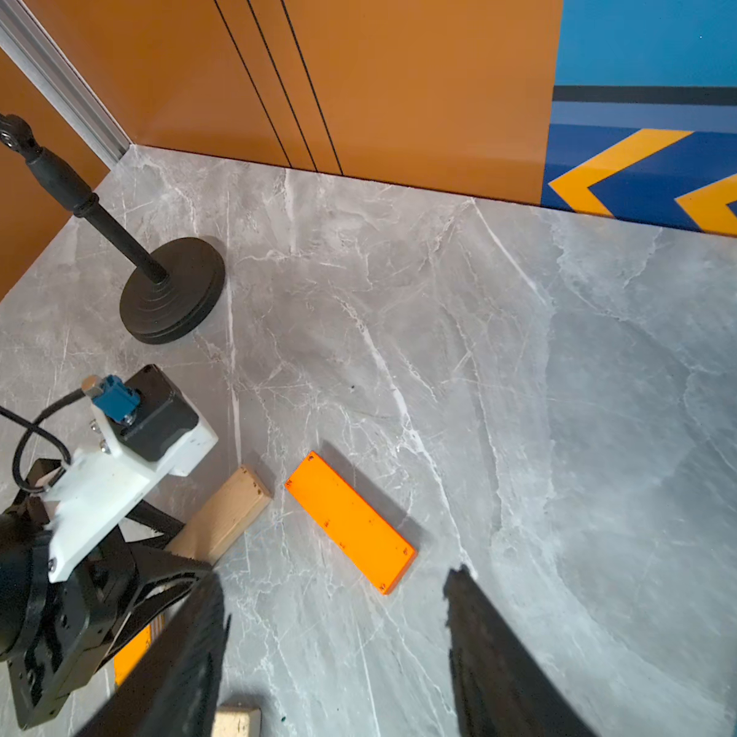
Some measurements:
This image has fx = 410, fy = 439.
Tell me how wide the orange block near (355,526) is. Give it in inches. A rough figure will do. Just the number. 1
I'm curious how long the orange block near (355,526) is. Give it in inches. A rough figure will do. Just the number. 3
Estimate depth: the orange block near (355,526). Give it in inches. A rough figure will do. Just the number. 10
